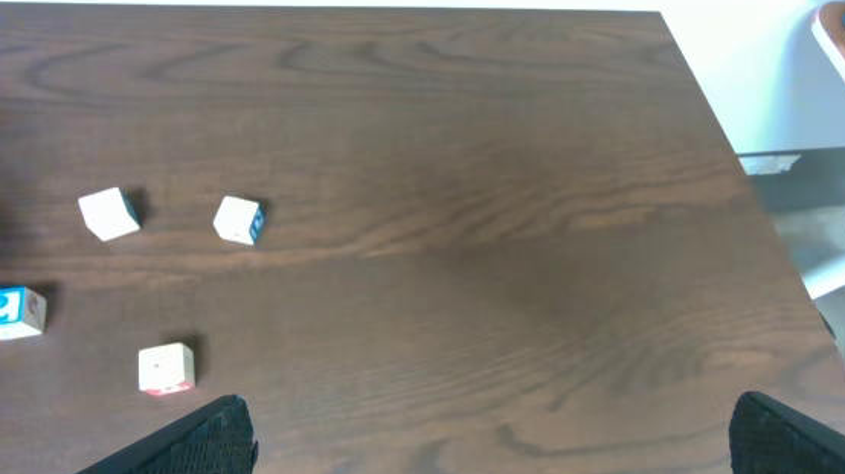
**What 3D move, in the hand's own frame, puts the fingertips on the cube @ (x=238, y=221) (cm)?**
left: 22.1, down: 8.7, forward: 33.8

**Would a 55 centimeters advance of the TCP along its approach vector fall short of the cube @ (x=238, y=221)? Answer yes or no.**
No

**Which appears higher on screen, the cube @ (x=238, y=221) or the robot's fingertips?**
The cube @ (x=238, y=221)

